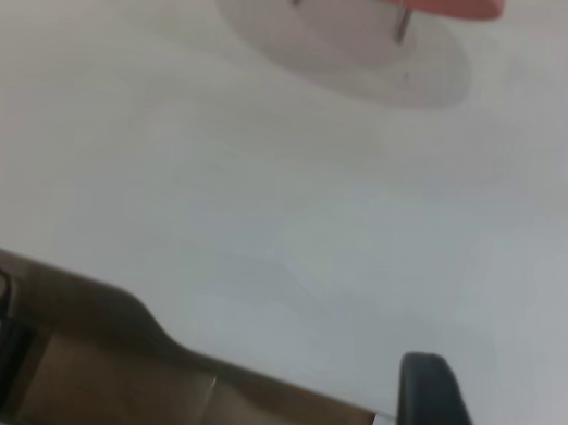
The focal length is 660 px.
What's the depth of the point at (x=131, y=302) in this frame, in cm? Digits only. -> 45
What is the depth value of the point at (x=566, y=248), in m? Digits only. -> 0.46
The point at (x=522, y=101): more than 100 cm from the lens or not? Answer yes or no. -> No
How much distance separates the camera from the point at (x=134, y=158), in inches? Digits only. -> 19
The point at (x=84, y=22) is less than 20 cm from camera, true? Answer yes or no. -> No
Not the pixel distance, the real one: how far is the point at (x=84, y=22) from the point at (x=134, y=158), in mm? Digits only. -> 120
